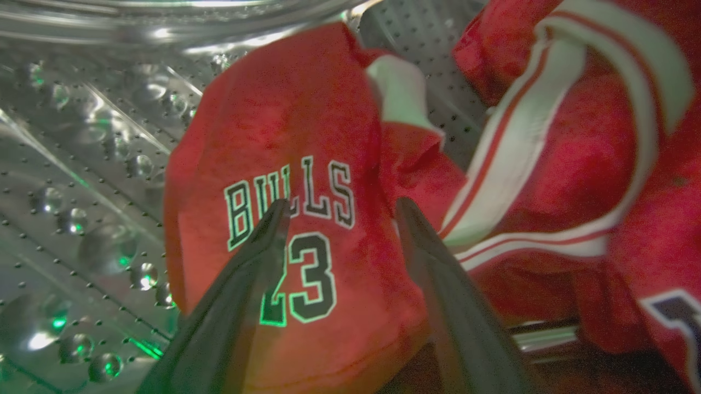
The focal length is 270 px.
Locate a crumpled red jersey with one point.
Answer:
[284,126]

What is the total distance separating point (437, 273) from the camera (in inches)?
2.73

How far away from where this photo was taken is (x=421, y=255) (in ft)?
0.248

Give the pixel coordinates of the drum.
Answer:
[82, 164]

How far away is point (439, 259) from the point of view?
0.072m

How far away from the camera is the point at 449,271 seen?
68 mm

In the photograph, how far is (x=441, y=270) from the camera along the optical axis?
0.228ft
